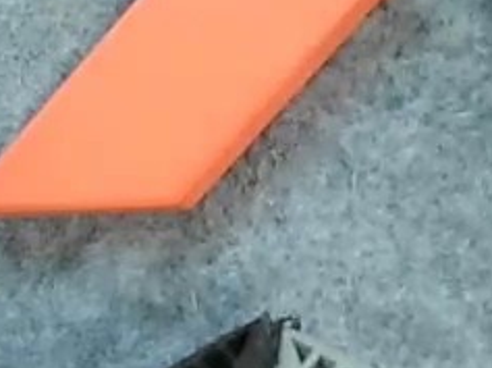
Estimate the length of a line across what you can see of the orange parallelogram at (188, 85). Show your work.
Physical size ≈ 2.6 cm
Edge pixels: (117, 21), (252, 142)
Apparent size = sqrt((252 - 117)^2 + (142 - 21)^2) = 181 px
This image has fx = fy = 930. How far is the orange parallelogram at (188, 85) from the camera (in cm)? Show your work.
Distance from the camera = focal length * physical size / apparent size = 930 * 2.6 / 181 = 13.4 cm
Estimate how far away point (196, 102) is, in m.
0.130
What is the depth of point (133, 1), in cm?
14.3
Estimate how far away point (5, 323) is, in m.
0.143
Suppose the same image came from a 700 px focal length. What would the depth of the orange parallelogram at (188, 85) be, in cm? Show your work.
Distance from the camera = focal length * physical size / apparent size = 700 * 2.6 / 181 = 10.1 cm
